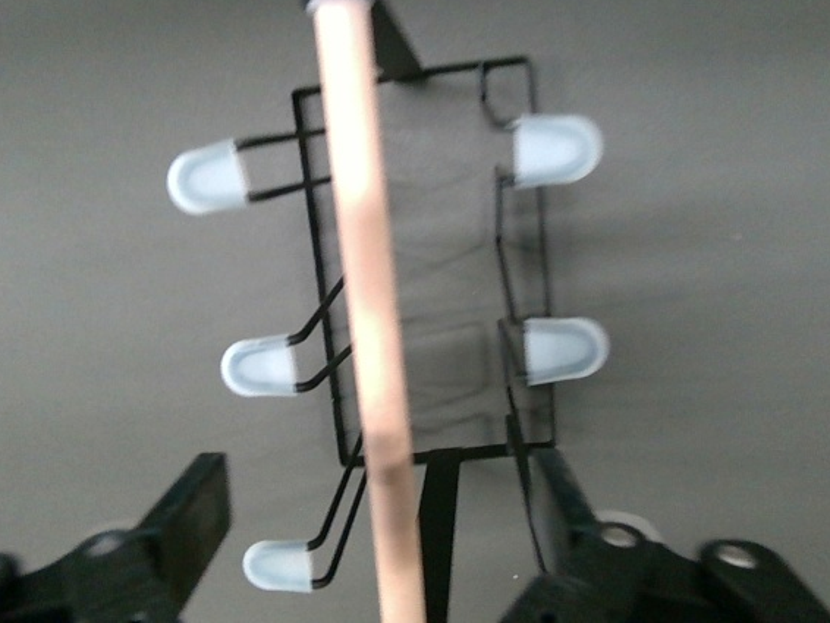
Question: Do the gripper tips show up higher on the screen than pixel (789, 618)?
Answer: yes

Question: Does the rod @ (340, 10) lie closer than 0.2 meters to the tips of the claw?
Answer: yes

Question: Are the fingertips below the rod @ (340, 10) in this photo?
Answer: yes

